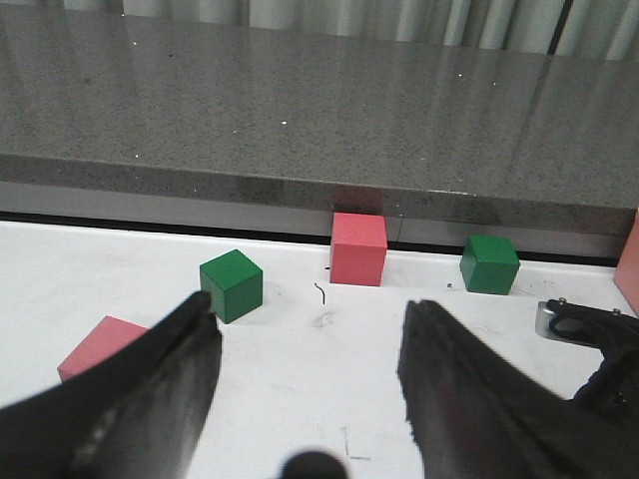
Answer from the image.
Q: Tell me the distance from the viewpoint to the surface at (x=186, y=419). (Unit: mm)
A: ~95 mm
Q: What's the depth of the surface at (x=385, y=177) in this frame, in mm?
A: ~589 mm
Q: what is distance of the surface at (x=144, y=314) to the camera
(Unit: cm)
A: ~50.6 cm
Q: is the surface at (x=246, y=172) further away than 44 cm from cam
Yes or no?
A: yes
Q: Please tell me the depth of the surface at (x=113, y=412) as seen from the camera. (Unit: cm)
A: ~6.8 cm
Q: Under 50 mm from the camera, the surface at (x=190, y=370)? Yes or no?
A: no
